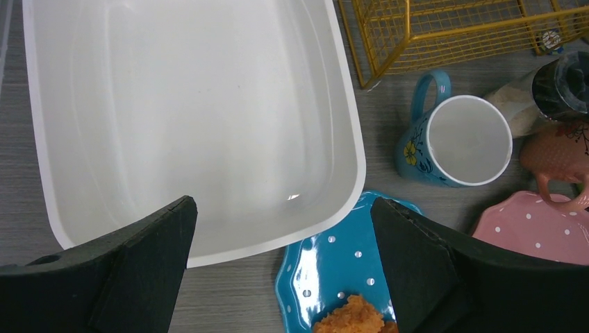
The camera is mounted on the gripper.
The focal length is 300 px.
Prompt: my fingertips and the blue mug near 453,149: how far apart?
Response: Around 254 mm, I'd say.

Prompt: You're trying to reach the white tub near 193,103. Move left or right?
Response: Going by the photo, left.

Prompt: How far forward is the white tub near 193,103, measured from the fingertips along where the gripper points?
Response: Approximately 197 mm.

